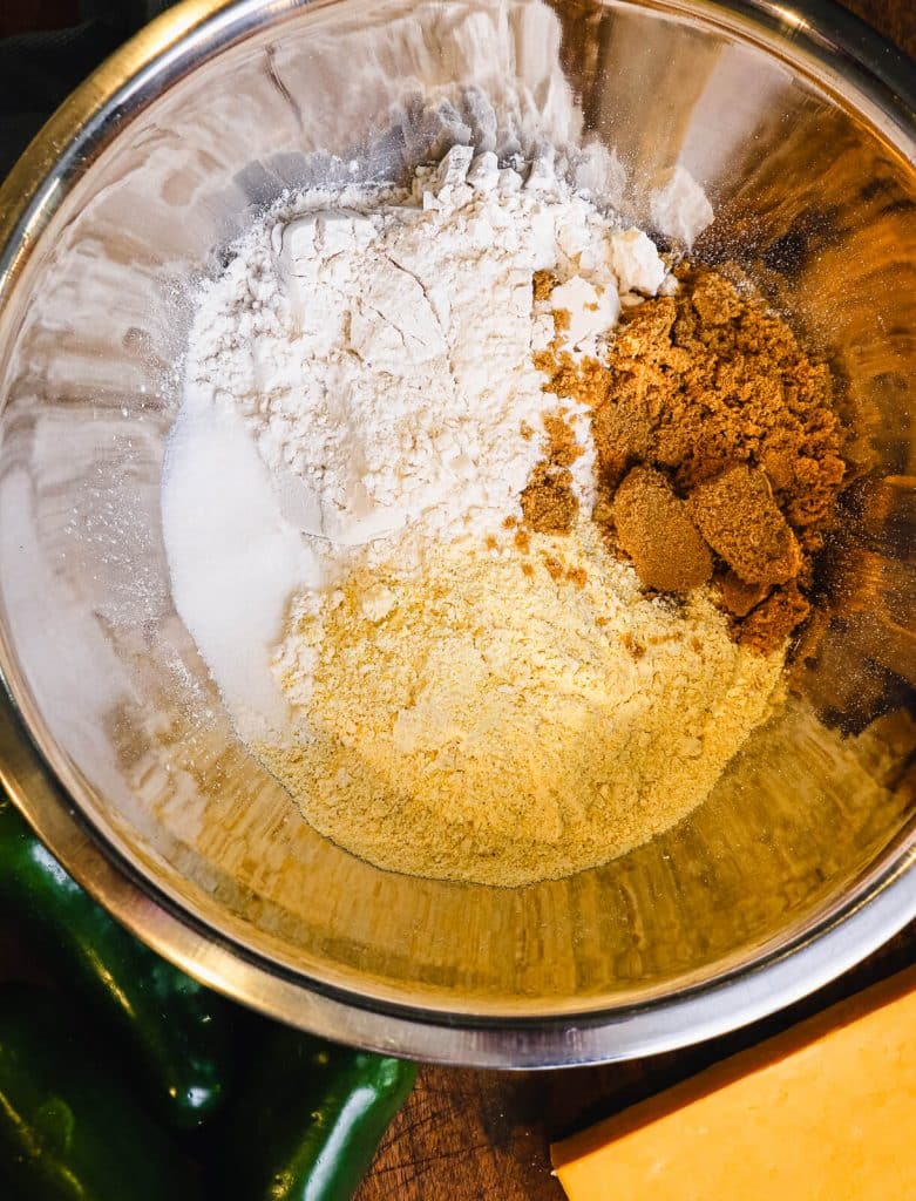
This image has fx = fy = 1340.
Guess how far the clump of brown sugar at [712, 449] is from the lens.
around 34.1 cm
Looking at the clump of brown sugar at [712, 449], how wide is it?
around 6.2 cm
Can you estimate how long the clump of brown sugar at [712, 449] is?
around 9.3 cm
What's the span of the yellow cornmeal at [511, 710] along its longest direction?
around 13.2 cm
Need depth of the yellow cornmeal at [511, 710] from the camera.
around 33.7 cm
